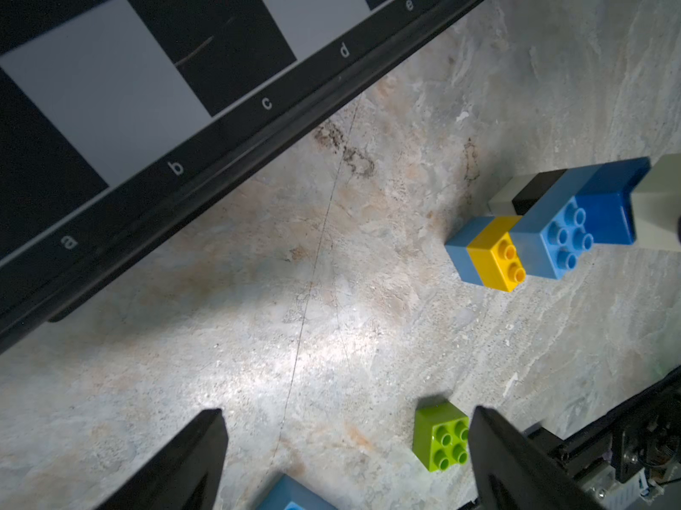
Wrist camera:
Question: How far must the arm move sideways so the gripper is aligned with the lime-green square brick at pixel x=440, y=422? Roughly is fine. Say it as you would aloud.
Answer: Right by six centimetres

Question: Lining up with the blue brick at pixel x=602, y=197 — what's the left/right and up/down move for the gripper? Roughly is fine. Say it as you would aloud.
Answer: Right by thirteen centimetres, up by five centimetres

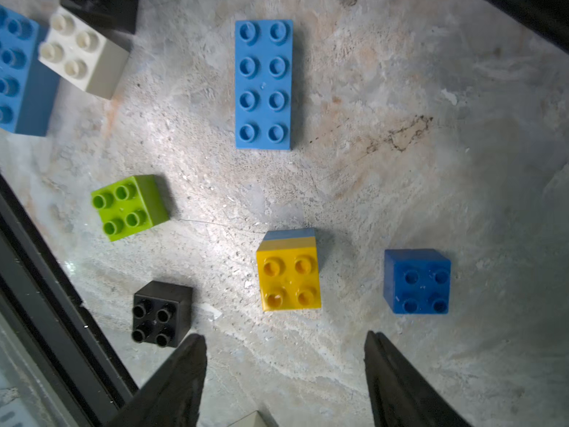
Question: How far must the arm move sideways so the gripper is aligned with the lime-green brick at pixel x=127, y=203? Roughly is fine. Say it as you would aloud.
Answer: Left by ten centimetres

